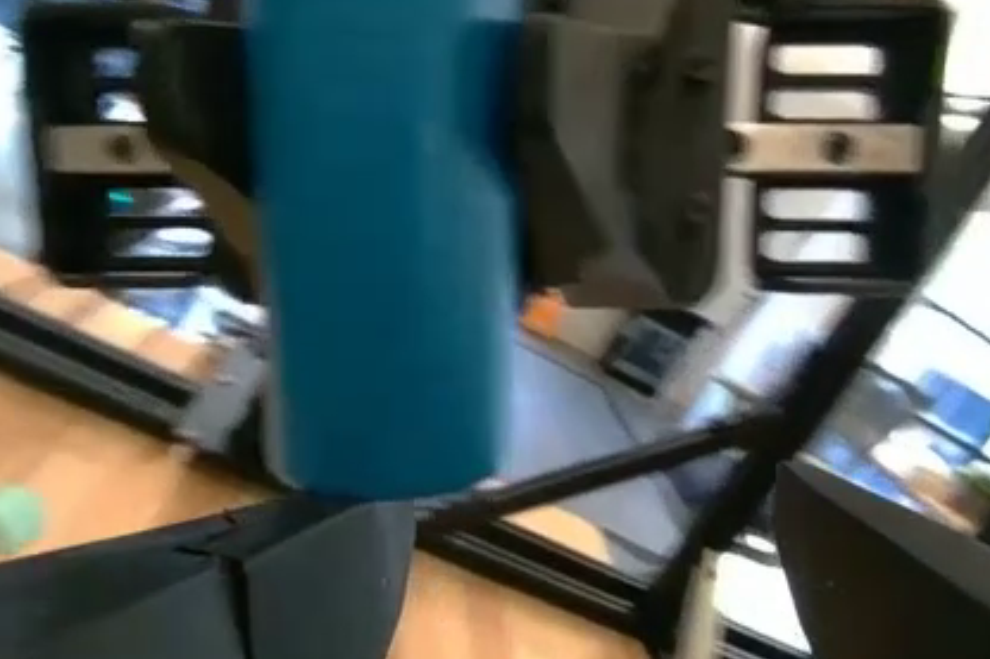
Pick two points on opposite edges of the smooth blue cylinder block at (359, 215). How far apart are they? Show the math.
True size: about 2.7 cm
Endpoints: (260, 215), (512, 215)
Size in pixels = 512 - 260 = 252 px
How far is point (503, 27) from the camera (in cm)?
8.1
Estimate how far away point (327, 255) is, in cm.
7.8
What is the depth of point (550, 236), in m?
0.105
